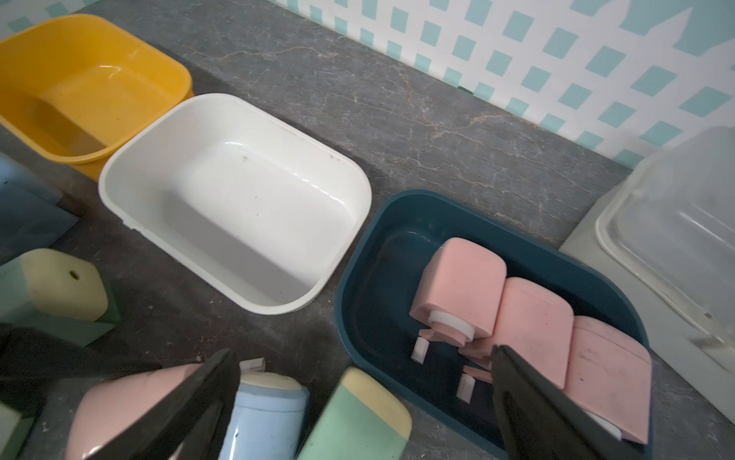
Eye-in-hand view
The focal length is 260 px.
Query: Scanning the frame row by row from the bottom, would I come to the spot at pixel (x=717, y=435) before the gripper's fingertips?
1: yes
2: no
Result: 1
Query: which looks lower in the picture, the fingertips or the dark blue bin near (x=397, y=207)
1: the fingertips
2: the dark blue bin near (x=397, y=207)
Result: 1
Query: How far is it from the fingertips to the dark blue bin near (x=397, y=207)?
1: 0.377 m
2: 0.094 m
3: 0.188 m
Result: 3
